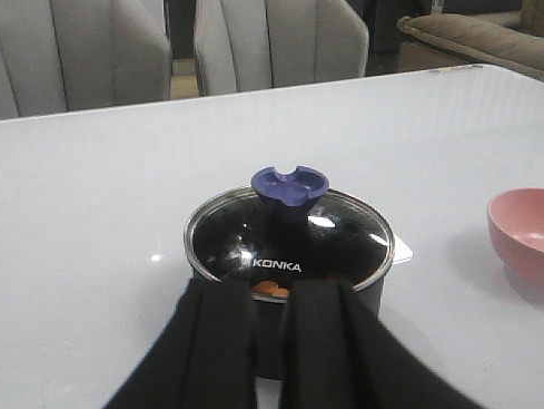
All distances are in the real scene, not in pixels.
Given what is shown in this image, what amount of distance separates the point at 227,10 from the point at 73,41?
1.217 ft

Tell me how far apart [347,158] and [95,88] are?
77.7 centimetres

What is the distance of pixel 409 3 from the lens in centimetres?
208.8

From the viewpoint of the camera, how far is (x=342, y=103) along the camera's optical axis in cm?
96.4

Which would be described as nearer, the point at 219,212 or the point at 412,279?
the point at 219,212

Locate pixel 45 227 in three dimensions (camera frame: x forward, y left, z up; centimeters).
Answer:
(60.4, 25.0, -2.6)

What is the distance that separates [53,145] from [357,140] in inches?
17.56

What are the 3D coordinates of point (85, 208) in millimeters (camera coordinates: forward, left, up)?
(640, 219, -5)

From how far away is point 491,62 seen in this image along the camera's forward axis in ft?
5.271

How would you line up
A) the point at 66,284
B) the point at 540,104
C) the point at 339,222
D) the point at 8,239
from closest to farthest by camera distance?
the point at 339,222
the point at 66,284
the point at 8,239
the point at 540,104

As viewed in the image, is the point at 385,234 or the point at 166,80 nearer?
the point at 385,234

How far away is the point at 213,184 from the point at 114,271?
0.650ft

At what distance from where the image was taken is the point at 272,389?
0.420 metres

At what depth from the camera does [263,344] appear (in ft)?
1.334

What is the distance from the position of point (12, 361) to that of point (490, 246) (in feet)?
1.537

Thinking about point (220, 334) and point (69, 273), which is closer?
point (220, 334)

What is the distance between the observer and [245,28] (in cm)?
137.1

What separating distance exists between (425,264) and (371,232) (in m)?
0.136

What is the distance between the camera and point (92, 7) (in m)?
1.246

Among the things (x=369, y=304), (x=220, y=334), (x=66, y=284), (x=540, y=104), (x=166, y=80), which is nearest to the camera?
(x=220, y=334)

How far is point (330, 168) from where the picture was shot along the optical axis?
0.743 m

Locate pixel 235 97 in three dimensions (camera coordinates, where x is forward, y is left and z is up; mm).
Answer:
(976, 66, 192)

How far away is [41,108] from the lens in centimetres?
126.6
